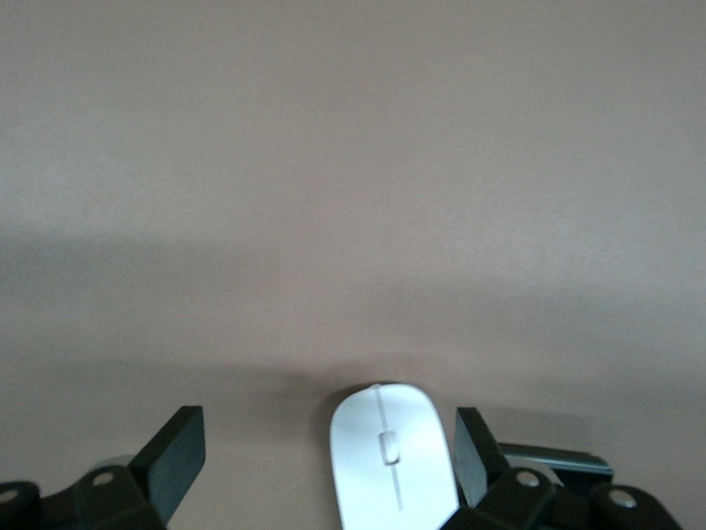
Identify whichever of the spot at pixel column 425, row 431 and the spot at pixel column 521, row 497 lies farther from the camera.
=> The spot at pixel column 425, row 431
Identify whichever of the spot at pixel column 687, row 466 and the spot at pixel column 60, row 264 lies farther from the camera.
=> The spot at pixel column 687, row 466
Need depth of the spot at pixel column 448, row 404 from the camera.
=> ~22.9 centimeters
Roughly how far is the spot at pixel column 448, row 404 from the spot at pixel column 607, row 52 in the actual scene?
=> ~20.8 centimeters
